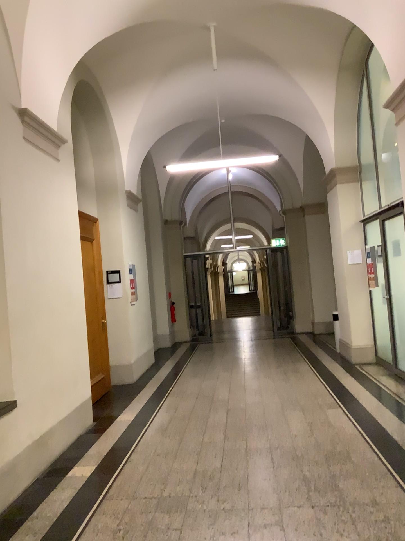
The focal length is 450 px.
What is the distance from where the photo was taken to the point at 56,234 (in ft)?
14.3

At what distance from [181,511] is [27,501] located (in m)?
1.15

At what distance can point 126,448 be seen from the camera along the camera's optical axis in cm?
405

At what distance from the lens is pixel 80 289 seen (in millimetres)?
4898

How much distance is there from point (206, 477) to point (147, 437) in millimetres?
1088

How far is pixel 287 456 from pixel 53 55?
13.6 ft

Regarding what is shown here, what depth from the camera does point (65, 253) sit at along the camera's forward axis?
4.53 meters

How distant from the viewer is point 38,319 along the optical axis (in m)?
3.81

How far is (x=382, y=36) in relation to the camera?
13.6ft

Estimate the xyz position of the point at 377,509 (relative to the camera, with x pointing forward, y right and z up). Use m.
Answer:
(2.72, 1.06, -1.47)

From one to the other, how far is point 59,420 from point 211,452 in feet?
4.63

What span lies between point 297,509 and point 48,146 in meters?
3.69

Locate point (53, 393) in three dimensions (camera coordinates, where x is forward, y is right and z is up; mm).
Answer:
(3998, -1317, -1135)

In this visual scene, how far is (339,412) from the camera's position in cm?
459

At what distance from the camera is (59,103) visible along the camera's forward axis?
4.50 metres

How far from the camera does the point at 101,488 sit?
10.8 feet

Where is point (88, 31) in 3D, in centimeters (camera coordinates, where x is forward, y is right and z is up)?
(475, -119, 244)
